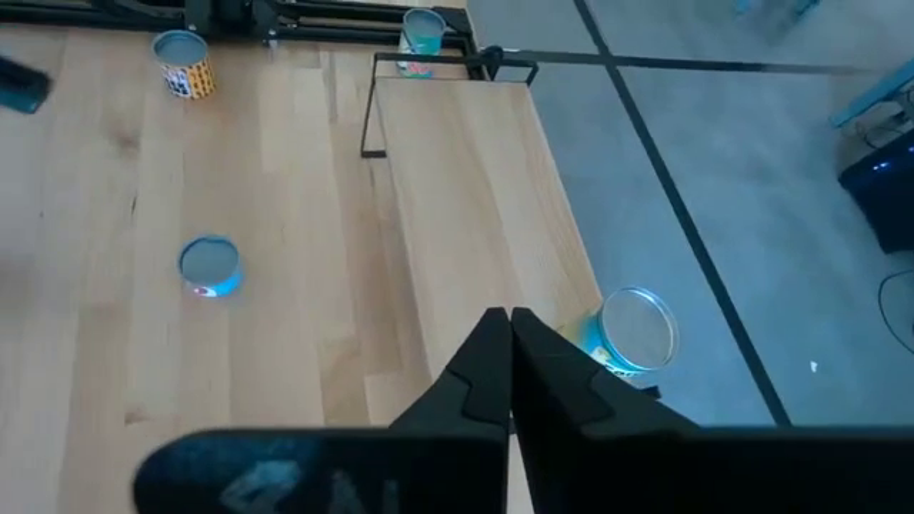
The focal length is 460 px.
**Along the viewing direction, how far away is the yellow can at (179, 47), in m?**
It's roughly 0.591 metres from the lens.

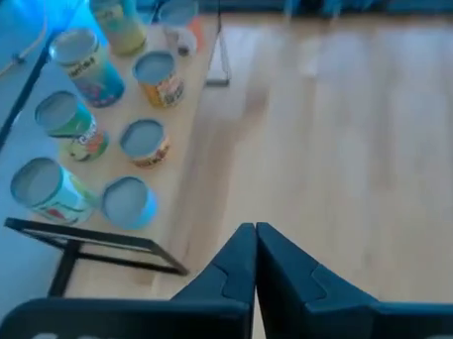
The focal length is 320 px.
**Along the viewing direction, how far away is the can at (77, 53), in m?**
It's roughly 0.426 metres from the lens.

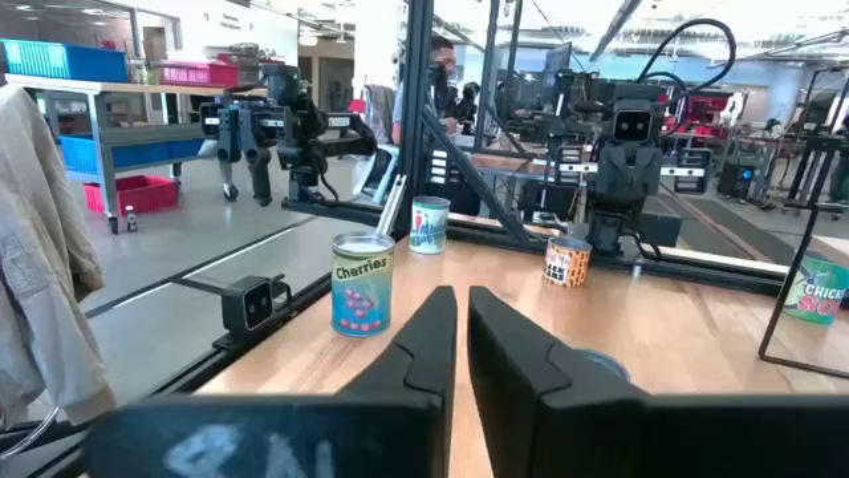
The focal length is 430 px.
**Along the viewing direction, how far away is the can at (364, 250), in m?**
It's roughly 0.448 metres from the lens.

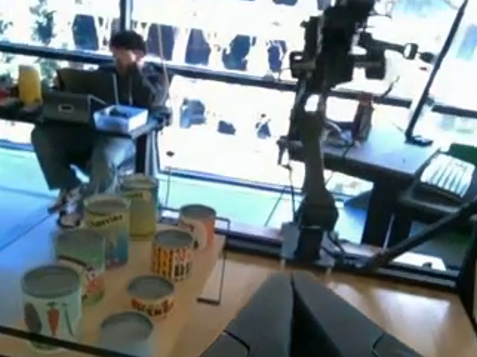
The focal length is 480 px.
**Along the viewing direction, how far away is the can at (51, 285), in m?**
It's roughly 0.529 metres from the lens.

